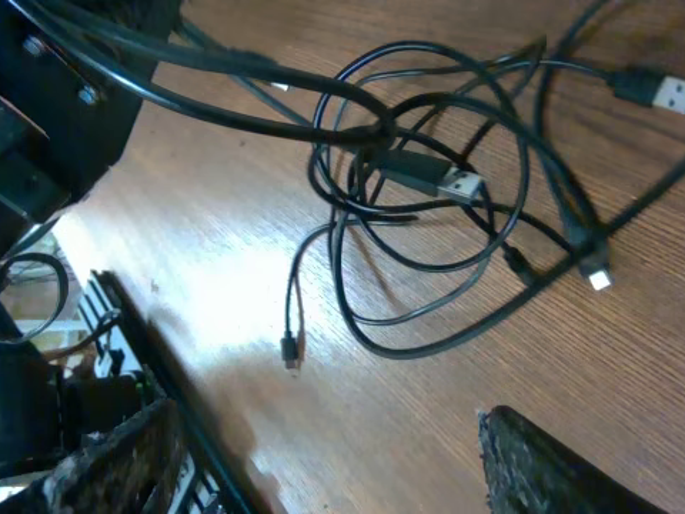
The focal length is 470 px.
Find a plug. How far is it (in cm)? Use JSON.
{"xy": [644, 86], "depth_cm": 20.4}
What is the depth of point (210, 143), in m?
0.436
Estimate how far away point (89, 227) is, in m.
0.613
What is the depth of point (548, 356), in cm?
22.3
